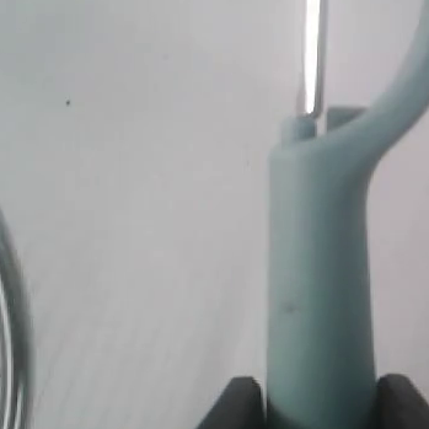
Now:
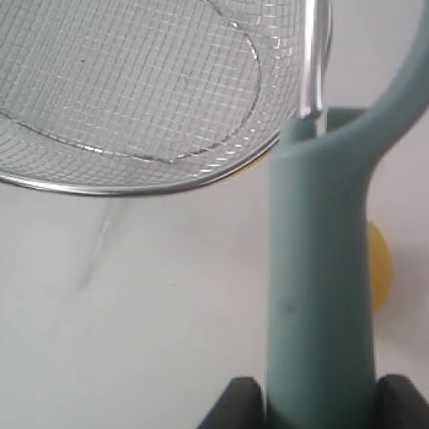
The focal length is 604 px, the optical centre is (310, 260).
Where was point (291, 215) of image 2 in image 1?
moved
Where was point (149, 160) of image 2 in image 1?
out of view
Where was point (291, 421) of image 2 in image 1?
moved
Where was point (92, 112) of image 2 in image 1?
out of view
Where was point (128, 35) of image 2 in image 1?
out of view
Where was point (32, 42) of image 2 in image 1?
out of view
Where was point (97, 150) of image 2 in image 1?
out of view
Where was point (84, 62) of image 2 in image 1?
out of view
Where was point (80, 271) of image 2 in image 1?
out of view
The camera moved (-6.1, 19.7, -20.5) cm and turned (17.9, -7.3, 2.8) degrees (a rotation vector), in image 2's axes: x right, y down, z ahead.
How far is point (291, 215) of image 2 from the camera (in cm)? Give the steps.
In image 1: it moved, so can't triangulate
Depth by eye ~ 11.1 cm
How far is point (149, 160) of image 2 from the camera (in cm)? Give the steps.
In image 1: out of view, so can't triangulate
Depth by eye ~ 38.5 cm
